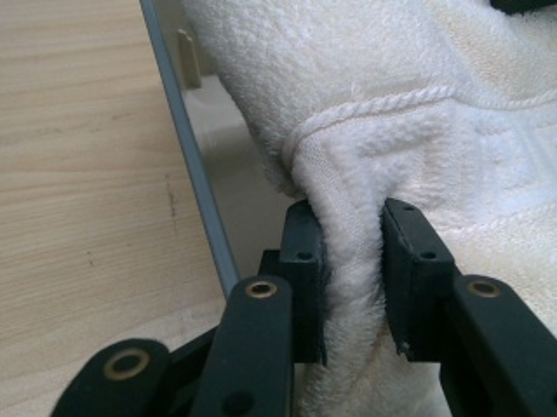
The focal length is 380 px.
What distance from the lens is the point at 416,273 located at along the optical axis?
73mm

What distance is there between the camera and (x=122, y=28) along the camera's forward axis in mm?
296

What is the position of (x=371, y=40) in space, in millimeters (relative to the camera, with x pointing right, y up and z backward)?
(24, 44, -96)

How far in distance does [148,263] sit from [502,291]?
0.167 m

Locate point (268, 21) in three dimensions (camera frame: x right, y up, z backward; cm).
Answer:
(-0.2, 4.5, -9.0)

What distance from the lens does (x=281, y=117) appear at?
9.1 centimetres

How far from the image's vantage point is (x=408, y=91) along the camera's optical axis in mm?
98

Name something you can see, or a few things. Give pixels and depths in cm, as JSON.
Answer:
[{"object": "towel", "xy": [484, 131], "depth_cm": 12.1}]

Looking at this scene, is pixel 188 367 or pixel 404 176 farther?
pixel 404 176

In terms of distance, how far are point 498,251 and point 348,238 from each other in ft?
0.187

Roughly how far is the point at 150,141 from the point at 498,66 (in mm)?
191

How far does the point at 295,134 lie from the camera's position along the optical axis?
9.1 centimetres

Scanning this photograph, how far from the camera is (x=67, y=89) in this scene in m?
0.259

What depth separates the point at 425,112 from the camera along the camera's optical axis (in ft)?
0.331

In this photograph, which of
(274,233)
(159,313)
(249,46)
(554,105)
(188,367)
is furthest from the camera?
(274,233)

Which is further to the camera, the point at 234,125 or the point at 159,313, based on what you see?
the point at 234,125

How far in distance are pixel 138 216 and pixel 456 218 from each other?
162 millimetres

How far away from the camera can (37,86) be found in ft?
0.848
